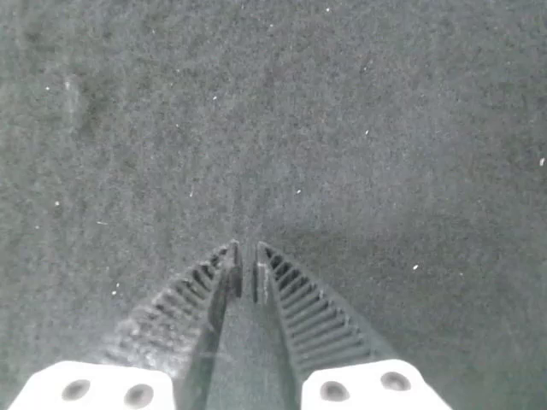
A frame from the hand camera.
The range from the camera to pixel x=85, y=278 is 13.8 cm.
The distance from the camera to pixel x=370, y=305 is 13.2 cm.
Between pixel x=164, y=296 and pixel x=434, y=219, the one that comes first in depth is pixel x=164, y=296.
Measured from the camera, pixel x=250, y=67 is 14.2 cm away.
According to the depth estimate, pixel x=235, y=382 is 13.0 cm from the camera.
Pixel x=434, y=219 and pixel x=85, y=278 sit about 12.4 cm from each other.
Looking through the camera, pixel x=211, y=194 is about 13.9 cm away.
